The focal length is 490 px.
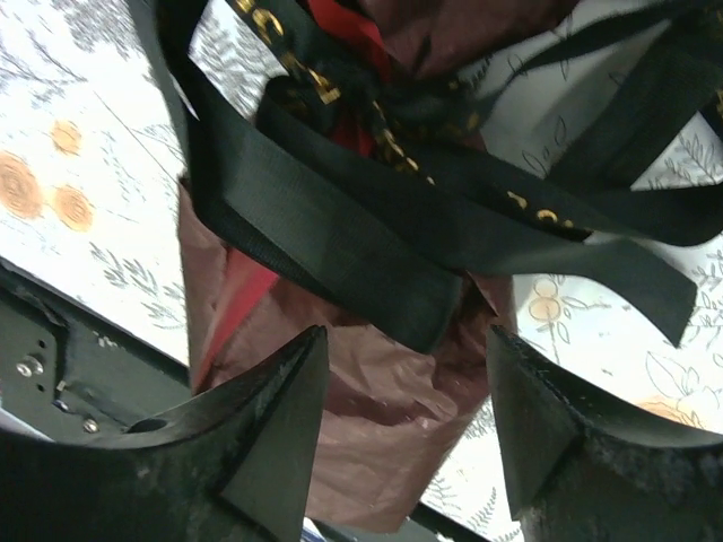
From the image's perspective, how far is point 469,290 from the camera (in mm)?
168

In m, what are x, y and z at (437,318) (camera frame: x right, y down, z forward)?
(0.022, 0.013, 0.135)

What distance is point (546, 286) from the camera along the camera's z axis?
0.20 metres

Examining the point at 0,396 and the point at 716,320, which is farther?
the point at 0,396

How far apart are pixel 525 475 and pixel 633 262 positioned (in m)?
0.11

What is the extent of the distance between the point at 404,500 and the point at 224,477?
0.578 feet

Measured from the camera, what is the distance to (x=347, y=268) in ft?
0.43

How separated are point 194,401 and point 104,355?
0.27m

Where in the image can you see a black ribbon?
(434, 215)

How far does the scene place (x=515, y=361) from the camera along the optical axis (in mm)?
106

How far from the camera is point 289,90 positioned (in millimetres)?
126

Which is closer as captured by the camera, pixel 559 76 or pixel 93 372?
pixel 559 76

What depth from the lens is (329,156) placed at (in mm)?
118

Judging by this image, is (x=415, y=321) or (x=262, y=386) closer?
(x=262, y=386)

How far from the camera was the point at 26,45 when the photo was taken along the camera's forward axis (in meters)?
0.25

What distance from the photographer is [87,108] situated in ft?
0.83

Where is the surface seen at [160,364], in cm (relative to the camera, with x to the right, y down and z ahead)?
(-12.0, 5.7, 30.7)

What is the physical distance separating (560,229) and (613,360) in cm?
9.1
